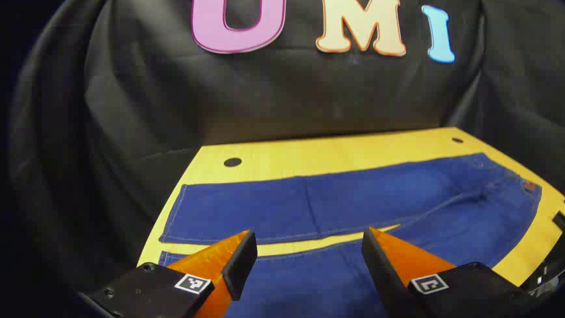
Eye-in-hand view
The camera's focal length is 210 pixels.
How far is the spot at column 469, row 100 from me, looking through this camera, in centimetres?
Looks like 61.5 centimetres.
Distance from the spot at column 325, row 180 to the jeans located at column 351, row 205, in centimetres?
Estimated: 10.1 centimetres.
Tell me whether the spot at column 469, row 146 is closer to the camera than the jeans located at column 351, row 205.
no
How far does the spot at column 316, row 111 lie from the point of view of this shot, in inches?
Roughly 24.9 inches.
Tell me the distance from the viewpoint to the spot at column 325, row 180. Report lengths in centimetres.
It's 46.6 centimetres away.
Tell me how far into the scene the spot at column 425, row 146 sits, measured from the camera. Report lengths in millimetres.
555 millimetres.
